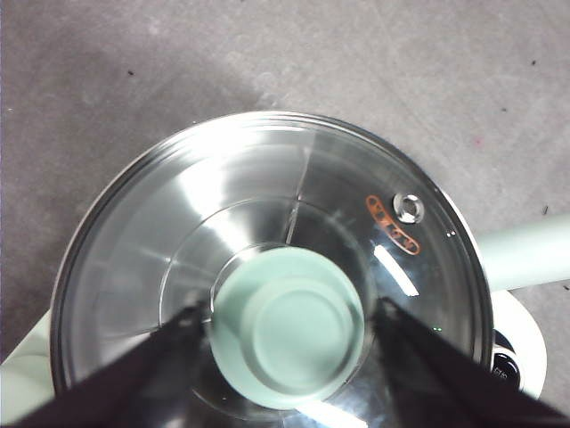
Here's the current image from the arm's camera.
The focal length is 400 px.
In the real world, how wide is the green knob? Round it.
Around 5 centimeters
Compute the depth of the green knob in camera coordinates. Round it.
Around 10 centimeters
